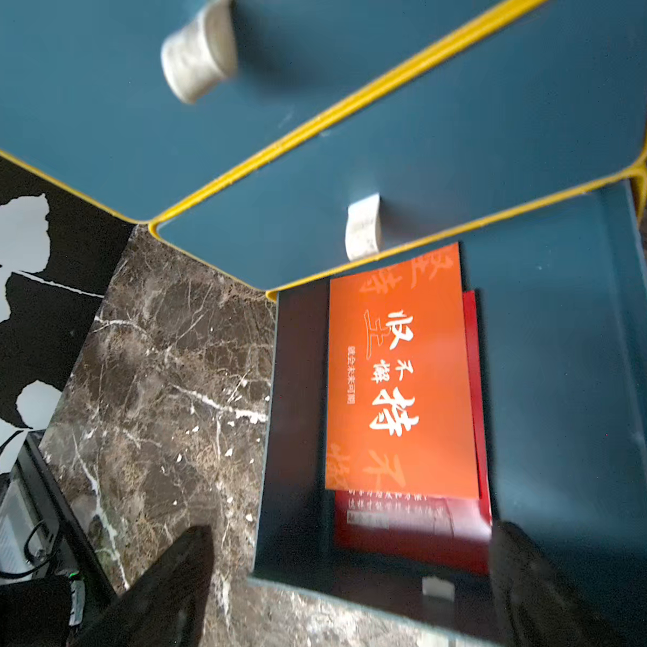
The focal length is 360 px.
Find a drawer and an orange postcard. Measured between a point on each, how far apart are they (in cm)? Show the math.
Drawer: at (528, 119), depth ~ 11.2 cm
Orange postcard: at (399, 423), depth ~ 22.7 cm
Gap across the image ~ 11.6 cm
Depth gap = 22.7 - 11.2 = 11.5 cm
Straight-line distance = sqrt(gap across the image**2 + depth gap**2) = sqrt(11.6**2 + 11.5**2) = 16.3 cm
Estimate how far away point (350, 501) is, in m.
0.23
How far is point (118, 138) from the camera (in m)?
0.12
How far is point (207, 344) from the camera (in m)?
0.37
